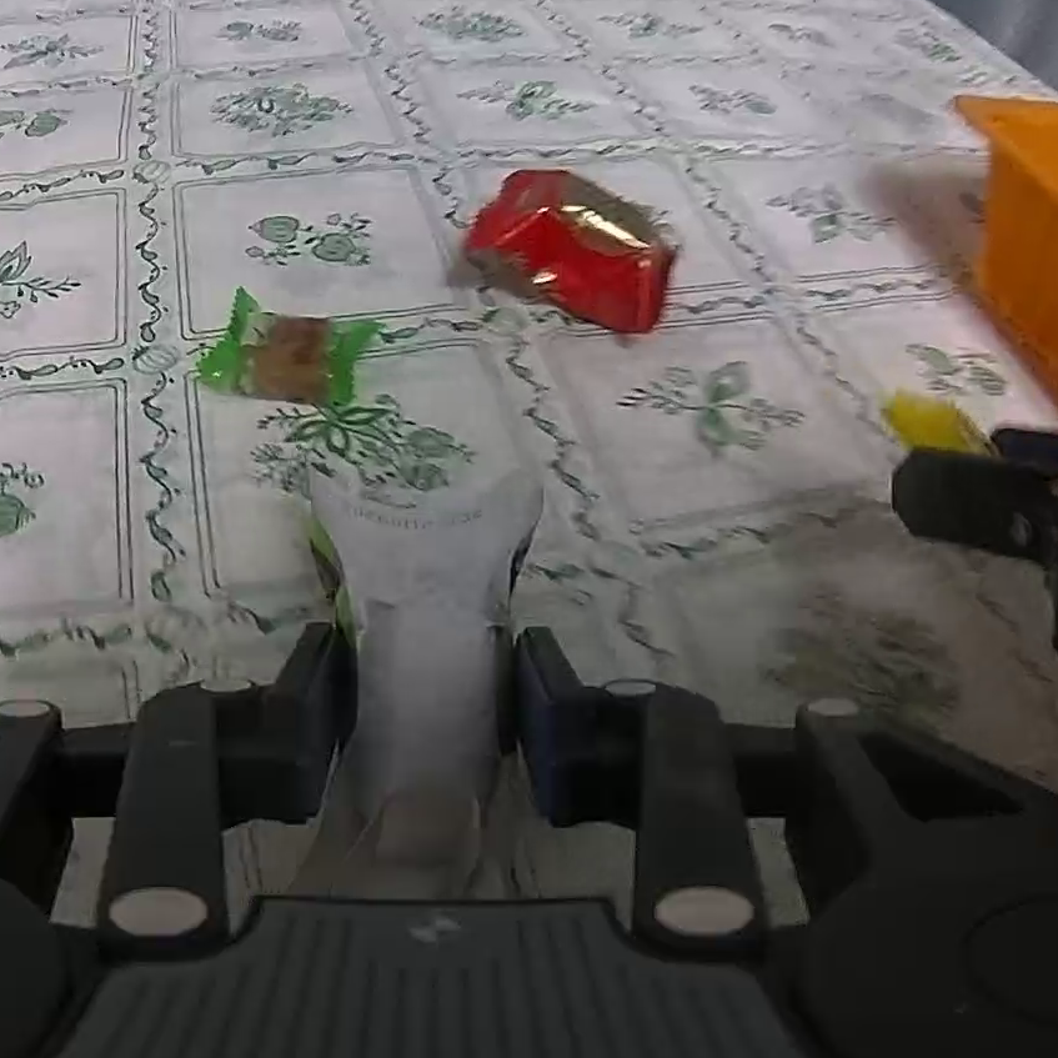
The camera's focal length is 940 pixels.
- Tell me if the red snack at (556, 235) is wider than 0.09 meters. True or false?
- False
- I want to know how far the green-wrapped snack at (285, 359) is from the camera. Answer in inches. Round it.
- About 9 inches.
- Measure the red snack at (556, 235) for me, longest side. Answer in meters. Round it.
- My estimate is 0.06 meters.
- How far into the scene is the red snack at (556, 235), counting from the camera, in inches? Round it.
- Looks like 10 inches.
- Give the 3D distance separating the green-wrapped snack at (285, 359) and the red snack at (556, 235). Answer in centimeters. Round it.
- Around 9 centimeters.
